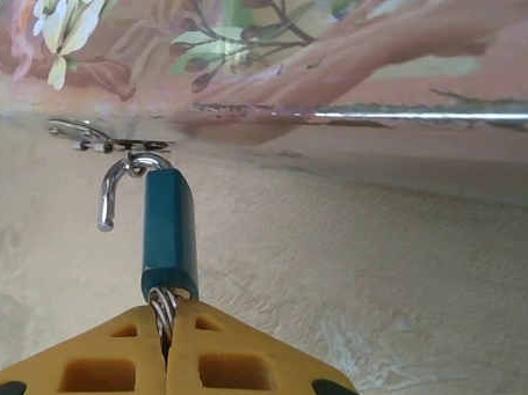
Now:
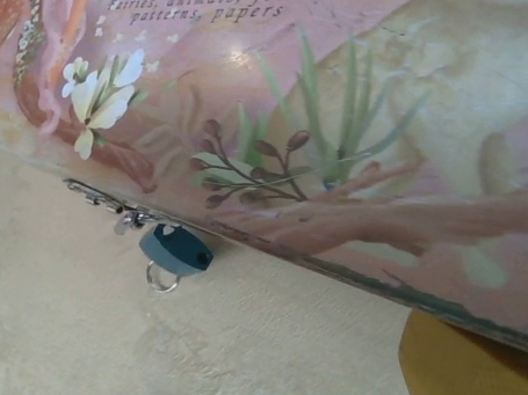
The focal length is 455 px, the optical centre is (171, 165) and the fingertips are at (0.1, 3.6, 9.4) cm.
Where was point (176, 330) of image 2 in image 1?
[220, 269]
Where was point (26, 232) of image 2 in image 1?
[47, 209]
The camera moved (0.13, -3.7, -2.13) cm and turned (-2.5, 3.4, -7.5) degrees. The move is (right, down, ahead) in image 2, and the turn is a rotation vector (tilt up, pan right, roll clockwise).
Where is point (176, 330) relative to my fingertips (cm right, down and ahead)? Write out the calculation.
Same point in image 1: (220, 269)
Lens distortion: small
Without the rotation = (220, 269) rotated by (2.5, -3.4, 7.5) degrees = (180, 252)
Shift in y = 252 - 330 = -78 px
Pixels from centre = 252 - 165 = 87 px
Depth = (focal length × move down - pixels from centre × move ahead) / shift = (455 × (-3.7) - 87 × (-2.13)) / (-78) = (-1683.5 - (-185.31)) / (-78) = -1498.19 / (-78) = 19.2 cm
Right of the camera = (x - centre x) × depth / focal length = (176 - 171) × 19.2 / 455 = 0.2 cm
Down from the camera = (y - centre y) × depth / focal length = (330 - 165) × 19.2 / 455 = 7.0 cm
From the fingertips = (right, down, depth) - fingertips = (0.2, 7.0, 19.2) - (0.1, 3.6, 9.4) = (0.1, 3.4, 9.8) cm
Would closing now pinch that exact spot? no
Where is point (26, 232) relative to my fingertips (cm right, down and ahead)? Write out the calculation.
Same point in image 1: (47, 209)
Lens distortion: small
Without the rotation = (47, 209) rotated by (2.5, -3.4, 7.5) degrees = (14, 171)
Shift in y = 171 - 232 = -61 px
Pixels from centre = 171 - 165 = 6 px
Depth = (focal length × move down - pixels from centre × move ahead) / shift = (455 × (-3.7) - 6 × (-2.13)) / (-61) = (-1683.5 - (-12.78)) / (-61) = -1670.72 / (-61) = 27.4 cm
Right of the camera = (x - centre x) × depth / focal length = (26 - 171) × 27.4 / 455 = -8.7 cm
Down from the camera = (y - centre y) × depth / focal length = (232 - 165) × 27.4 / 455 = 4.0 cm
From the fingertips = (right, down, depth) - fingertips = (-8.7, 4.0, 27.4) - (0.1, 3.6, 9.4) = (-8.8, 0.4, 18.0) cm
Would closing now pinch that exact spot? no
